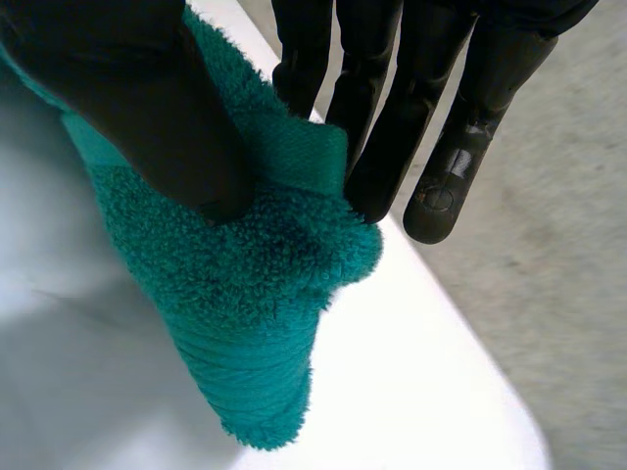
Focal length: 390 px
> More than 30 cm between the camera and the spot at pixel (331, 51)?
yes
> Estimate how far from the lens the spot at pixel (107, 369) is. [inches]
approximately 6.8 in
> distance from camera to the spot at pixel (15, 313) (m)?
approximately 0.159 m
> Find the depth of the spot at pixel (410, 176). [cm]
approximately 60.1 cm
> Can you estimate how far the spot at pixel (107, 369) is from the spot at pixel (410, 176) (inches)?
approximately 20.4 in
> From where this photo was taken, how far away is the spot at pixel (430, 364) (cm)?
approximately 41.2 cm
